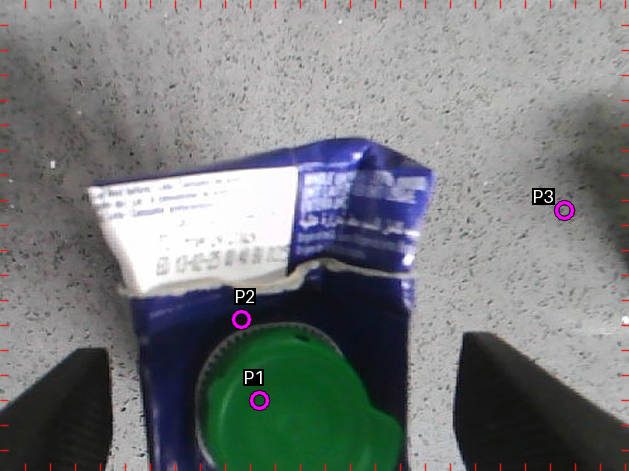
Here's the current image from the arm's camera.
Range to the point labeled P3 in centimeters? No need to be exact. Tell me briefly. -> About 35 cm.
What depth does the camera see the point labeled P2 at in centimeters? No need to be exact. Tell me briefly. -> Roughly 13 cm from the viewpoint.
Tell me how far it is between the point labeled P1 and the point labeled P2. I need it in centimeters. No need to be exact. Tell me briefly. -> It comes to 2 cm.
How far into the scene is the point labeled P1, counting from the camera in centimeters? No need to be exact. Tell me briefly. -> Maybe 11 cm.
